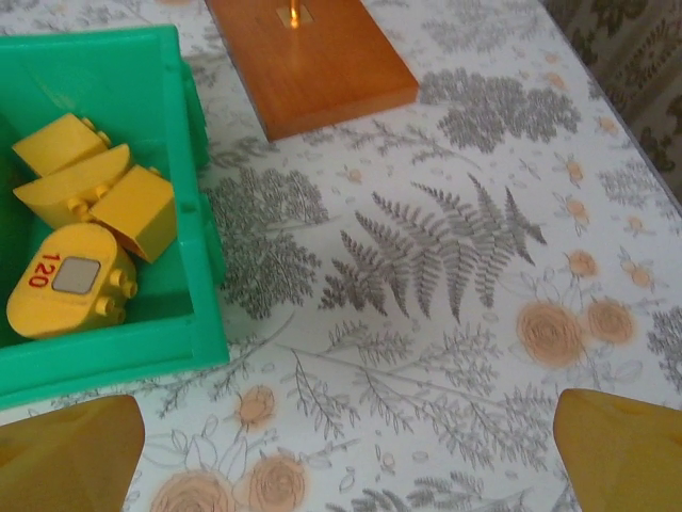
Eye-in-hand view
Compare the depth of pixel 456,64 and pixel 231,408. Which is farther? Pixel 456,64.
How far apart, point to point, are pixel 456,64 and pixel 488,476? 0.309 m.
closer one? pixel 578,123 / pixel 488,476 Pixel 488,476.
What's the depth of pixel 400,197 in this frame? 0.285 m.
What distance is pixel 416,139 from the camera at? 0.309 m.
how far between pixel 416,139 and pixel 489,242 0.096 m.
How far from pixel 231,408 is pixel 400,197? 0.168 m.
